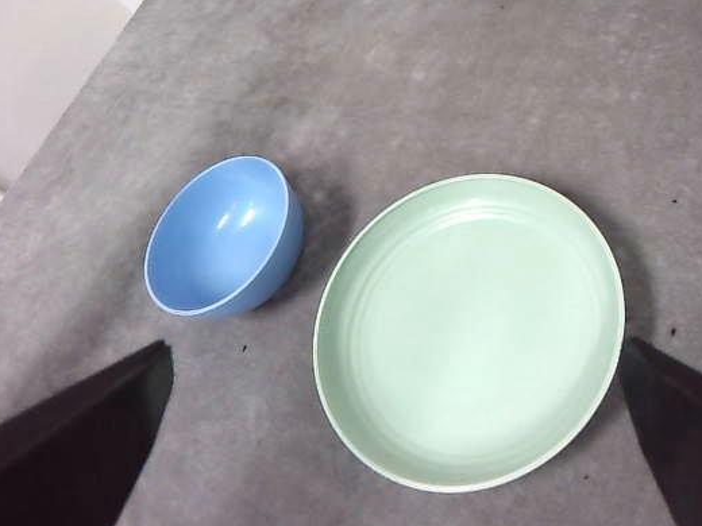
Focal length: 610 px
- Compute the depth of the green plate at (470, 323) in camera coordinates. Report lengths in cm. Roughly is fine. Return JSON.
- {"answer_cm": 39}
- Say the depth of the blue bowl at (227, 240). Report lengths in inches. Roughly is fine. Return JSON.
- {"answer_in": 21}
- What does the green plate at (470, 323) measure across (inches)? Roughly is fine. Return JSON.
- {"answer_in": 8}
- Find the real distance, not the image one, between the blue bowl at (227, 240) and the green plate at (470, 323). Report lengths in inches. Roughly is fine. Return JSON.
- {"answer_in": 9}
